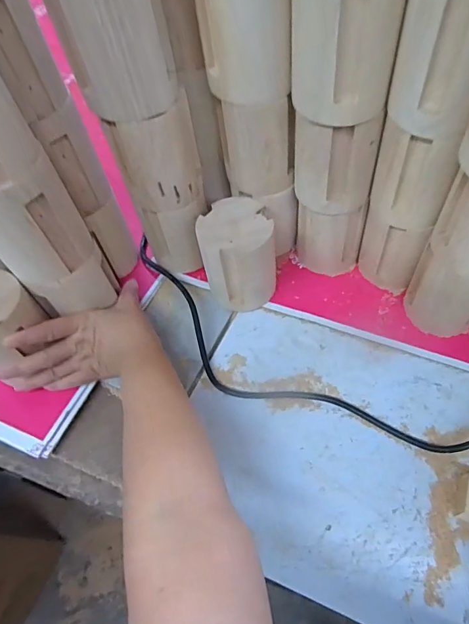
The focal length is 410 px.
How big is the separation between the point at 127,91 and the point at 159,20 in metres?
0.056

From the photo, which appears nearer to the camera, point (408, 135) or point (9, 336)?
point (408, 135)

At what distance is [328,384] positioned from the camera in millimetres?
423

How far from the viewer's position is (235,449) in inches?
15.33

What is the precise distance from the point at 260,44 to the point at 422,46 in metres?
0.120

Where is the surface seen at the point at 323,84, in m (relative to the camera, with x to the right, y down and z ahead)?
(0.069, -0.170, 0.320)

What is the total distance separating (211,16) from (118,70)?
8.2cm

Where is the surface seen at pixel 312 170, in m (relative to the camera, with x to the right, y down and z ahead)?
(0.075, -0.131, 0.392)

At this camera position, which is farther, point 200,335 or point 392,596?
point 200,335

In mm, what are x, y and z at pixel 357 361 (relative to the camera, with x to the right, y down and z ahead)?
(136, 55, 433)

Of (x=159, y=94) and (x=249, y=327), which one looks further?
(x=249, y=327)

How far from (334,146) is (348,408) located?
0.814 feet

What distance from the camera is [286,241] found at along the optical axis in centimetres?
51.9

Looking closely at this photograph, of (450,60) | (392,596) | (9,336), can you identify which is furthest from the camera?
(9,336)

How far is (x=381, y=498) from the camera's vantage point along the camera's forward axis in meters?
0.351

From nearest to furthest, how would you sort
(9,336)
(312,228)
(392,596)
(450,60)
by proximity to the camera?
(450,60)
(392,596)
(9,336)
(312,228)

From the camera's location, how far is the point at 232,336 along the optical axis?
47.2cm

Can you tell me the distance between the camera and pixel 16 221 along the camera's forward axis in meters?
0.347

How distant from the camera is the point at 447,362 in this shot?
41.8 cm

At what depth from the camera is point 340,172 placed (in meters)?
0.386

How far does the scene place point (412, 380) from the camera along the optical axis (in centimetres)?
41.5

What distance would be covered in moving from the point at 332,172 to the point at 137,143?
176mm

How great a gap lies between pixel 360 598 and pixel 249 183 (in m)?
0.403
